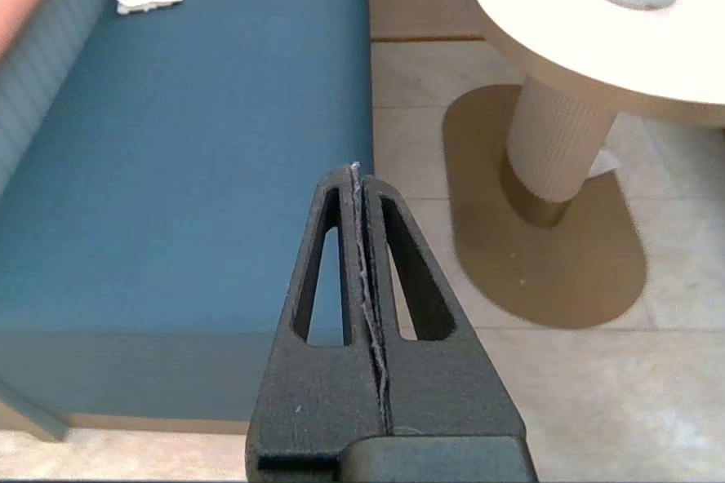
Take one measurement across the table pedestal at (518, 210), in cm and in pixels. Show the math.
Physical span ≈ 44.0 cm
Edges: (453, 224), (619, 189)
Span in pixels = √((619 - 453)² + (224 - 189)²) = 170 px
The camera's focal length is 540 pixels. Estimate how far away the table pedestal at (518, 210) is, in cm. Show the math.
Distance = focal length × physical span / span in pixels = 540 × 44.0 / 170 = 139.8 cm
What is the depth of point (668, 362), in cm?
108.3
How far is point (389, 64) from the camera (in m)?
1.744
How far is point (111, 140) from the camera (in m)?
0.804
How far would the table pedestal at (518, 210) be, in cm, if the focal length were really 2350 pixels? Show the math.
Distance = focal length × physical span / span in pixels = 2350 × 44.0 / 170 = 608.2 cm
